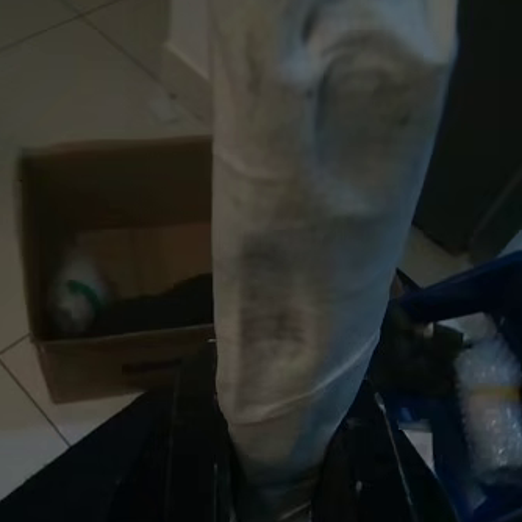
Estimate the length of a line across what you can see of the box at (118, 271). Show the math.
Physical size ≈ 31.5 cm
Edges: (112, 140), (124, 392)
Apparent size = √((124 − 112)² + (392 − 140)²) = 252 px
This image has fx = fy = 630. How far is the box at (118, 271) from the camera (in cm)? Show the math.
Depth = focal length × physical size ÷ apparent size = 630 × 31.5 ÷ 252 = 78.8 cm
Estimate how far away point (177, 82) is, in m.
1.04
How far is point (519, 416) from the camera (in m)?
0.65
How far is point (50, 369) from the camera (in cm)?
69.5
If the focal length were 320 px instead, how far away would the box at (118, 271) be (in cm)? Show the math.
Depth = focal length × physical size ÷ apparent size = 320 × 31.5 ÷ 252 = 40.0 cm
